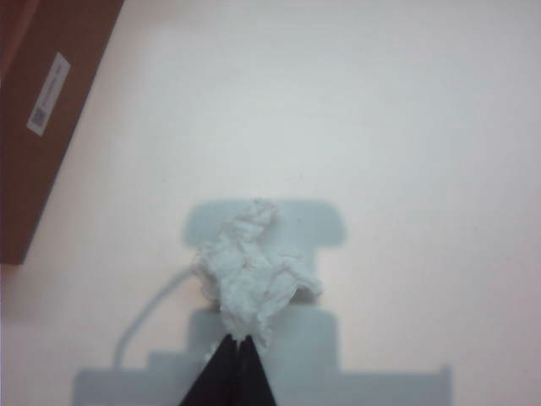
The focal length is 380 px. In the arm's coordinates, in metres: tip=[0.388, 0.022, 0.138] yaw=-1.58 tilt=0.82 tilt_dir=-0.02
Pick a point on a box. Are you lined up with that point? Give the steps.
Box: at (55, 40)
Going straight down, the gripper lands at: (256, 330)
Gap right in the picture ≈ -0.102 m
Gap up in the picture ≈ 0.136 m
Picture right, in the arm's axes = (cos(yaw), sin(yaw)) = (cos(-1.58), sin(-1.58)) = (-0.009, -1.000)
Picture up, in the arm's axes = (-sin(yaw), cos(yaw)) = (1.000, -0.009)
Move = gap right · picture right + gap up · picture up = -0.102 · (-0.009, -1.000) + 0.136 · (1.000, -0.009) = (0.137, 0.101) m
Target = tip + move = (0.388, 0.022) + (0.137, 0.101) = (0.525, 0.123) m
Distance to move = √(0.137² + 0.101²) = 0.170 m
Lined up (within 0.02 m)? 0.170 ≥ 0.02, so no
